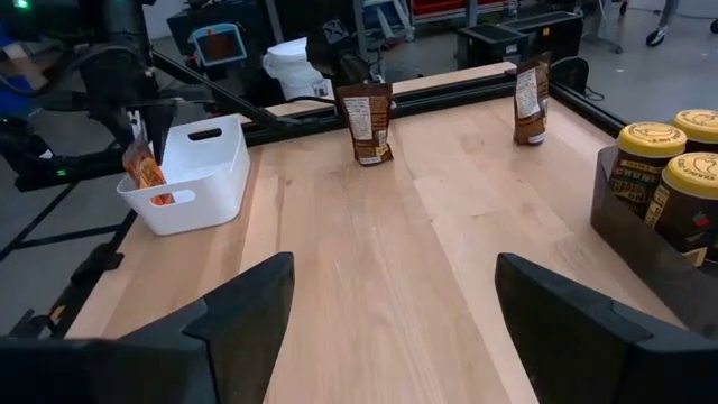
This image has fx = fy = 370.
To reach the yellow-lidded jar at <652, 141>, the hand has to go right.
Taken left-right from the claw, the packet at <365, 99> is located 0.6 cm left.
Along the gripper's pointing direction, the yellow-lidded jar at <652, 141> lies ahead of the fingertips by 21.4 cm.
